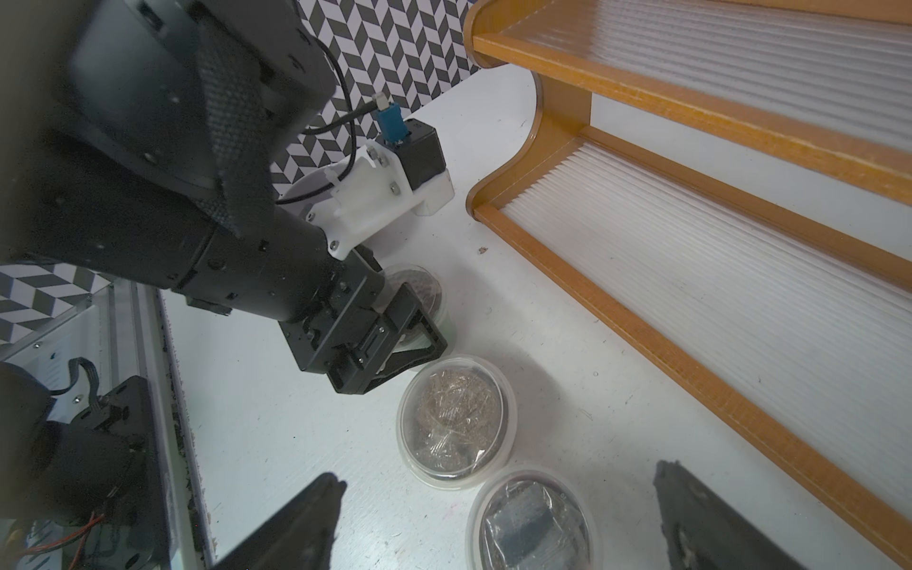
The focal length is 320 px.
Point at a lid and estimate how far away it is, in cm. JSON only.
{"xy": [457, 408], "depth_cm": 20.4}
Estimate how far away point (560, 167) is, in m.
0.381
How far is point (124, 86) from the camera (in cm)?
8.7
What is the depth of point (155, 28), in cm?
8.6
